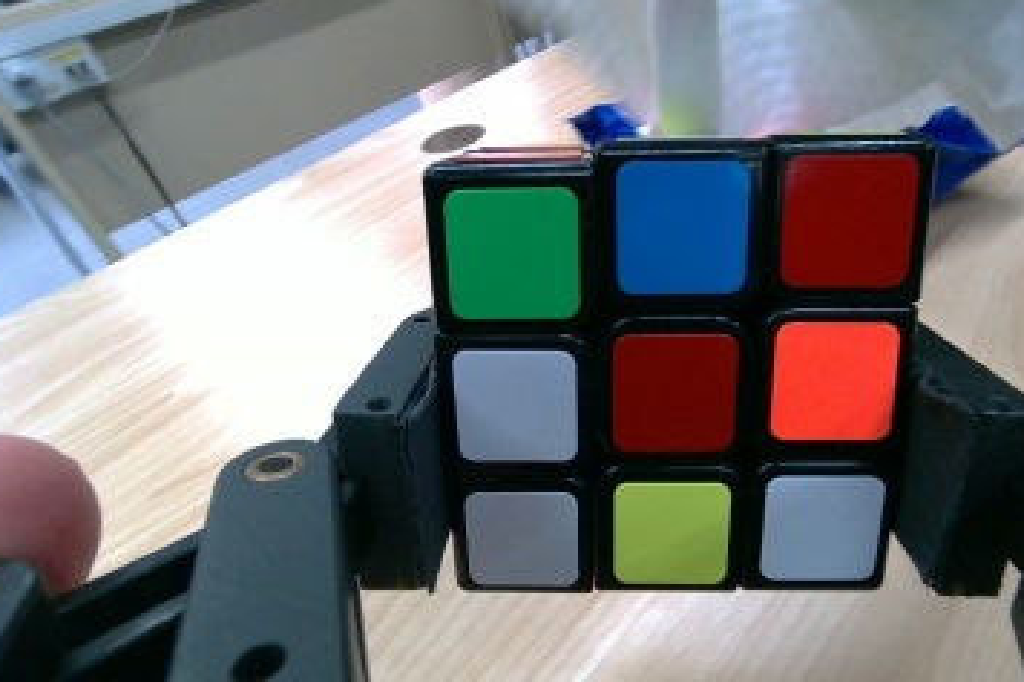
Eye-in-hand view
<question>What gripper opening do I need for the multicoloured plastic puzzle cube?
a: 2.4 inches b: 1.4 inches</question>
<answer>a</answer>
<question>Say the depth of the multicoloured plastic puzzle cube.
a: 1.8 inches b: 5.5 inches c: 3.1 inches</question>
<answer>c</answer>
